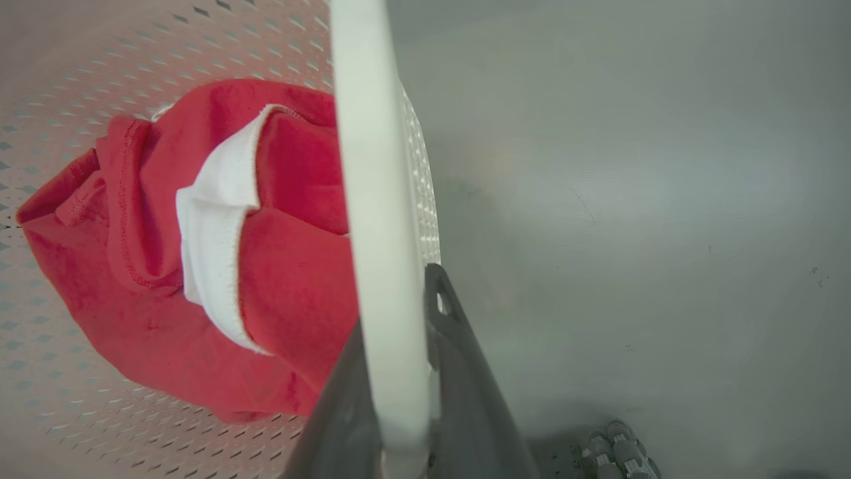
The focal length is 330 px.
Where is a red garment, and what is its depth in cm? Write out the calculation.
Position in the image: (98, 217)
Endpoints: (169, 110), (204, 405)
Apparent span = sqrt((204 - 169)**2 + (405 - 110)**2) = 297 px
Actual span ~ 15.9 cm
Depth = focal length * actual span / apparent span = 330 * 15.9 / 297 = 17.7 cm
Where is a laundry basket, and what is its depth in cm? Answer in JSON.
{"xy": [205, 47], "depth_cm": 17.0}
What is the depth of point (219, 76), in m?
0.186
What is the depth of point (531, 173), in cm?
35.0
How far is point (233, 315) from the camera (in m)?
0.111
